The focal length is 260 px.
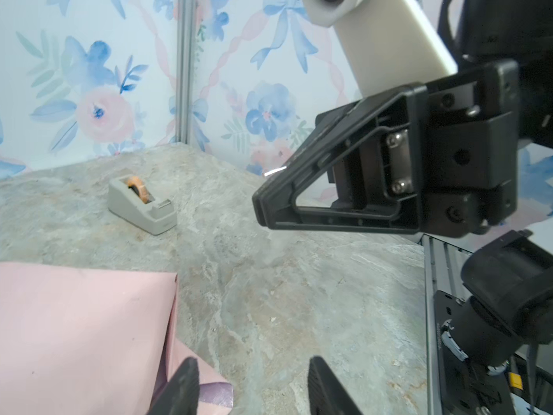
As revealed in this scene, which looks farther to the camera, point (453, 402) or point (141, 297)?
point (453, 402)

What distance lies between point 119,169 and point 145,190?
7.97 inches

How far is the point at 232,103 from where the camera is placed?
2.449 ft

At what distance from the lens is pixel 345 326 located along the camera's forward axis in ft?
1.145

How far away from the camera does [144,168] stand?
0.595 meters

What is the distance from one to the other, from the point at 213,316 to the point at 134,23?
0.659 metres

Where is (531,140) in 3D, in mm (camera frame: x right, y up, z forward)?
(173, 42, 197)

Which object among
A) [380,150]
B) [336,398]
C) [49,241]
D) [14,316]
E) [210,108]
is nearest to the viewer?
[336,398]

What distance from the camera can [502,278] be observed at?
28.9cm

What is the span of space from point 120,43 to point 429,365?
81.0cm

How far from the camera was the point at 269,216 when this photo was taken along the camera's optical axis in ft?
0.400

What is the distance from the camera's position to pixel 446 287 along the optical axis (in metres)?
0.478

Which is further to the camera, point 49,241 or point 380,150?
point 49,241

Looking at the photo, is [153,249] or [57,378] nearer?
[57,378]

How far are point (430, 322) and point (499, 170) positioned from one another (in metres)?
0.351

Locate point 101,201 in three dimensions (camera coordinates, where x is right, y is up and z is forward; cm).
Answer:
(-31.7, 0.9, 44.7)

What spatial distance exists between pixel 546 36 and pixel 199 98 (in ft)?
2.537

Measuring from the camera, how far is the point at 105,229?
39.1 centimetres

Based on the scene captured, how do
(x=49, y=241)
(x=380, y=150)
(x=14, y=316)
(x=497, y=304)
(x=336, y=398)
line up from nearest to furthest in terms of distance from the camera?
1. (x=336, y=398)
2. (x=380, y=150)
3. (x=14, y=316)
4. (x=497, y=304)
5. (x=49, y=241)

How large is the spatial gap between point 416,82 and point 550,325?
28.7 centimetres

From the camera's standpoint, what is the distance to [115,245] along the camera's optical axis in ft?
1.208

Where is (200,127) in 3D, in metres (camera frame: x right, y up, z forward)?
(-0.245, 0.234, 0.822)

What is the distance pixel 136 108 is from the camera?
67.8cm
